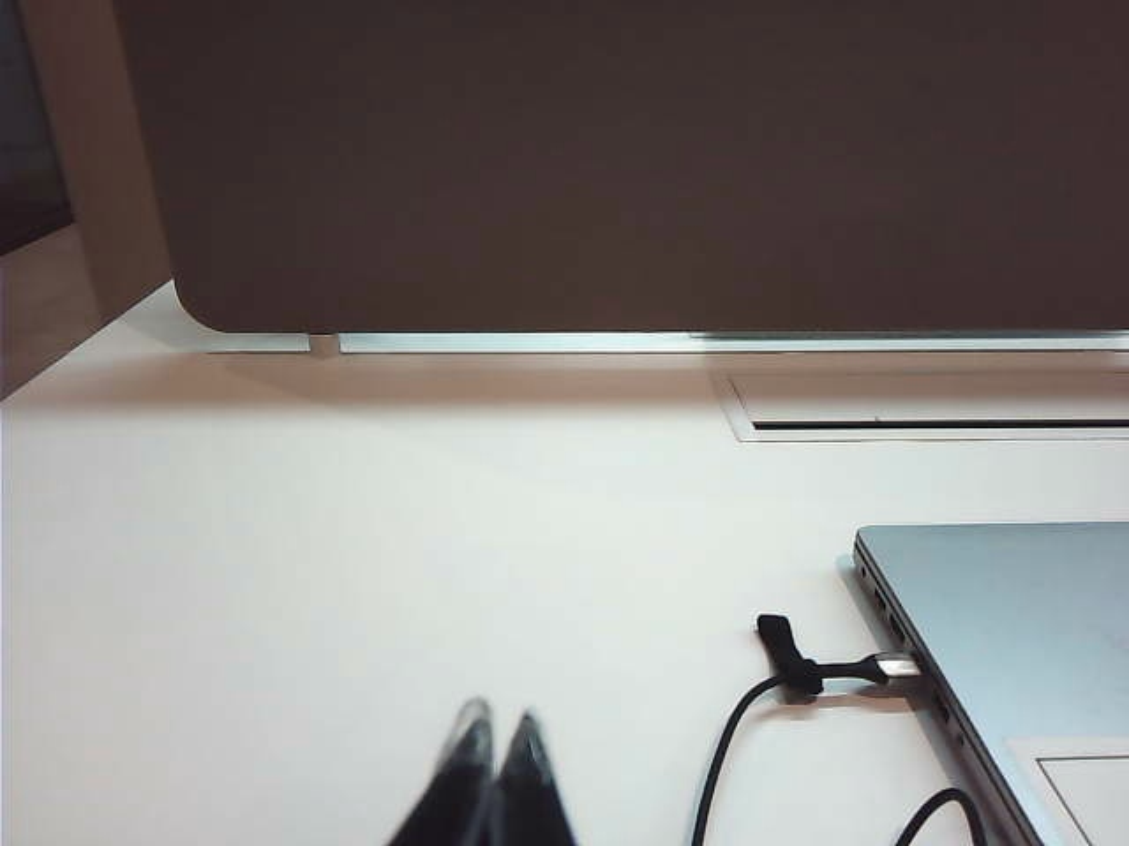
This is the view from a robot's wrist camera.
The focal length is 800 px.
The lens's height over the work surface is 241 millimeters.
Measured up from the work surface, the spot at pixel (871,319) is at 32 millimeters.
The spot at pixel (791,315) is 36 millimeters above the work surface.
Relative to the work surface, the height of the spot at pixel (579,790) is 0 millimeters.
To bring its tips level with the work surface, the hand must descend 164 millimeters.
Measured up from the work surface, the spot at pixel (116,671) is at 0 millimeters.
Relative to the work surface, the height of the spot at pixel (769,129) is 174 millimeters.
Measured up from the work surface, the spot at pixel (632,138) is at 169 millimeters.
